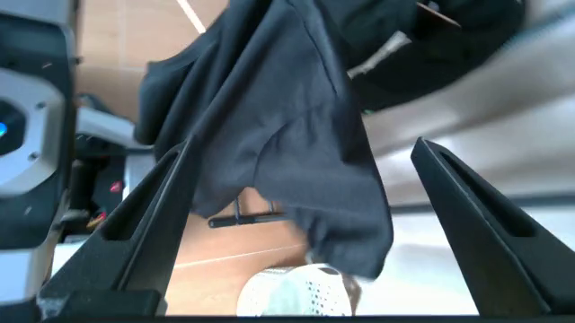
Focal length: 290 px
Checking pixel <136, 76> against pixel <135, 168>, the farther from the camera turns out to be pixel <136, 76>.
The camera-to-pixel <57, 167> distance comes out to 34 cm.
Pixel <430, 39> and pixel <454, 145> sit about 30 cm from each other.
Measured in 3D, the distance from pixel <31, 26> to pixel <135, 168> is 59 cm.
